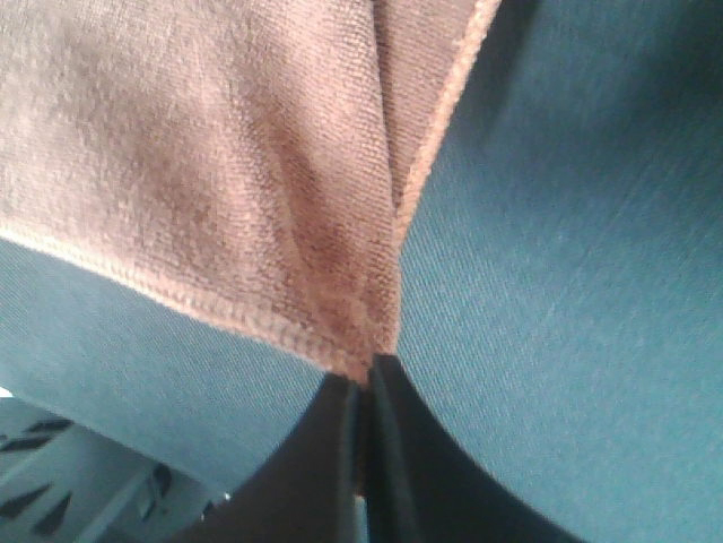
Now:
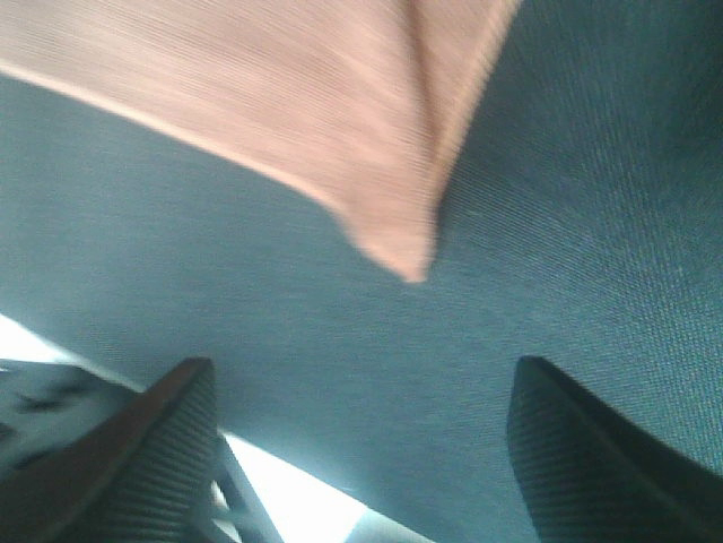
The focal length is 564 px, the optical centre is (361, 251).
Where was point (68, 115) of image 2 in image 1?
out of view
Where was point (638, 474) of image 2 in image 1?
on the gripper
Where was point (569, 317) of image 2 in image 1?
[538, 368]
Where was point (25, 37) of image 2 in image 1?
out of view
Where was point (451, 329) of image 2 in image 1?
[417, 379]
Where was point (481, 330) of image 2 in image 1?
[448, 380]
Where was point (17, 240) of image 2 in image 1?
out of view
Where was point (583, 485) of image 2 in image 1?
on the gripper
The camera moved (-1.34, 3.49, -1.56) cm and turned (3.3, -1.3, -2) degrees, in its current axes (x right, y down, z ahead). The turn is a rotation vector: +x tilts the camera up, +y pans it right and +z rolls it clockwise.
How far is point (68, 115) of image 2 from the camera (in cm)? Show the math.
Match in image 1: out of view, so can't triangulate
Estimated depth ~ 24.8 cm
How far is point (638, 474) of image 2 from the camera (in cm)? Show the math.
Match in image 1: it moves with the camera, so can't triangulate
Estimated depth ~ 7.5 cm
